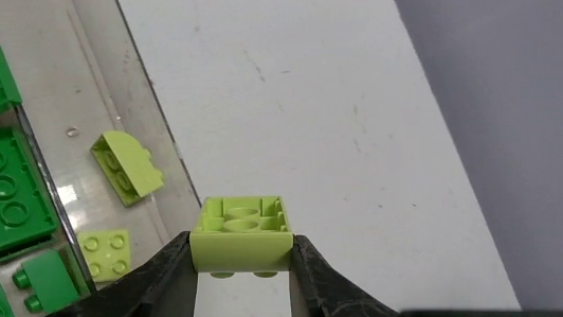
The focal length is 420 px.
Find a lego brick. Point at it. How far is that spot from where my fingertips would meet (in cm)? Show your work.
Where the fingertips would meet: at (243, 243), depth: about 14.9 cm
Lego brick: at (120, 155), depth: about 26.6 cm
Forward = object depth - fingertip depth = 26.6 - 14.9 = 11.7 cm
Right of the fingertips: about -8.4 cm
Down from the fingertips: about -4.3 cm
Distance = sqrt(forward^2 + right^2 + down^2) = sqrt(11.7^2 + (-8.4)^2 + (-4.3)^2) = 15.0 cm
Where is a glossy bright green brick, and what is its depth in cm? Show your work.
Position in the image: (241, 234)
Edges: (191, 235), (292, 235)
Span in the image = 292 - 191 = 101 px
Actual span: about 3.1 cm
Depth = focal length * actual span / span in the image = 420 * 3.1 / 101 = 12.9 cm
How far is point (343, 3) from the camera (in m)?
0.489
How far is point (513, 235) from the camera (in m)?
0.597
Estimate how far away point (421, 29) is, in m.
0.591
